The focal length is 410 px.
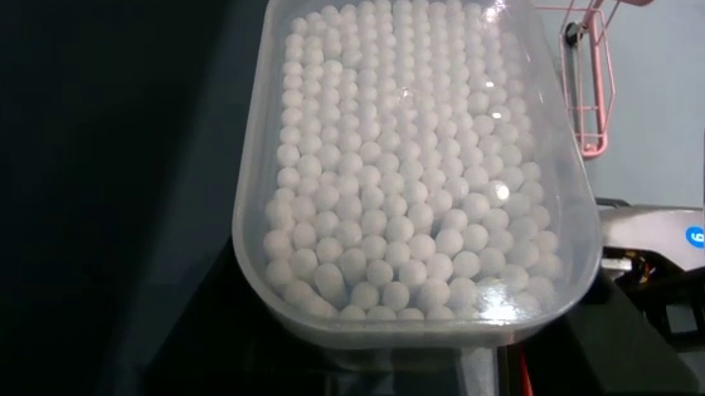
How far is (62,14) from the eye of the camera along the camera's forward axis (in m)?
0.220

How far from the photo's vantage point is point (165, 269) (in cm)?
16.2

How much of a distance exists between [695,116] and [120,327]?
1622 millimetres

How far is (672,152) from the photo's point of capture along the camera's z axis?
1183 mm

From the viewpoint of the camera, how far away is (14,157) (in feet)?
0.600

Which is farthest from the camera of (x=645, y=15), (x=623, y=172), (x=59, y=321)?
(x=645, y=15)

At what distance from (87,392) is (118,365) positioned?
0.012m

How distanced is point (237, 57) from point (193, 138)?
0.049m

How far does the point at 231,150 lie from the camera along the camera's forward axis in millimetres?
186

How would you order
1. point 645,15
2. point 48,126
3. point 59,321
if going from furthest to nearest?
point 645,15 > point 48,126 > point 59,321

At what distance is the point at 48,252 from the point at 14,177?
1.63 inches

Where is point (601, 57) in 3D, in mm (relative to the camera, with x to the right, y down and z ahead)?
(772, -438, 1255)

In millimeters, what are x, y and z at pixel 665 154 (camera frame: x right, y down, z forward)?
(915, -129, 1178)

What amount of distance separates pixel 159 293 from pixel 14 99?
125 mm

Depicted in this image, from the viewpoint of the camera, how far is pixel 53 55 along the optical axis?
208mm

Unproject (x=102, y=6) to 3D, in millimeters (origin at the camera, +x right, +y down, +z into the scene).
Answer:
(-133, -102, 222)

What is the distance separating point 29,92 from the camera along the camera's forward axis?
199 mm

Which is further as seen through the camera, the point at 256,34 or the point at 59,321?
the point at 256,34

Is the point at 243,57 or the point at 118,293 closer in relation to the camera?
the point at 118,293

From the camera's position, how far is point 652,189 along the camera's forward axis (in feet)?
3.675

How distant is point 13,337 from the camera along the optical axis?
0.150 metres

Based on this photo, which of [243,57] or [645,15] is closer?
[243,57]
